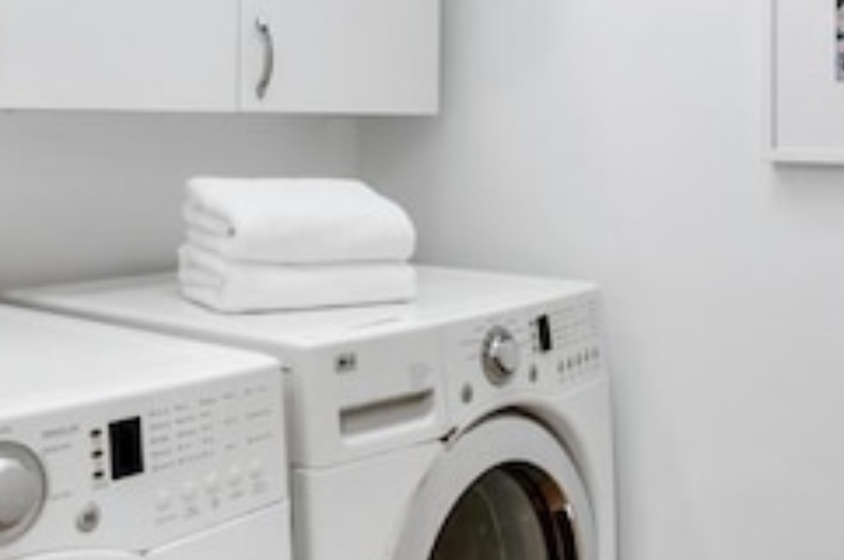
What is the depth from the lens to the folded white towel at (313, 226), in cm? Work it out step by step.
Opposite edges: (183, 220), (413, 222)
Real span across the line of sight ≈ 35.5 cm
Span in pixels = √((413 − 183)² + (222 − 220)²) = 230 px
Focal length ≈ 1120 px
Depth = focal length × real span ÷ span in pixels = 1120 × 35.5 ÷ 230 = 172.9 cm
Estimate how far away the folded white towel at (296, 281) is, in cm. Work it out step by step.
Opposite edges: (176, 275), (416, 294)
Real span across the line of sight ≈ 36.7 cm
Span in pixels = √((416 − 176)² + (294 − 275)²) = 241 px
Depth = focal length × real span ÷ span in pixels = 1120 × 36.7 ÷ 241 = 170.6 cm
